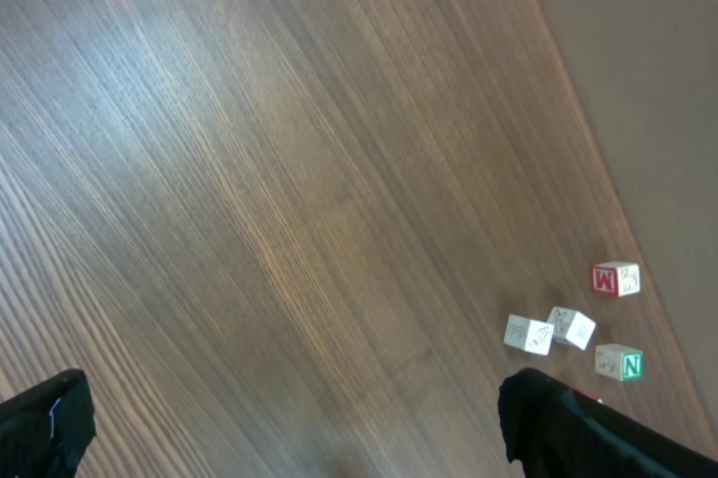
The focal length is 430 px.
Input: you're the gripper. is the tree cube seen at (529, 332) less than 90 cm from your fingertips?
Output: Yep.
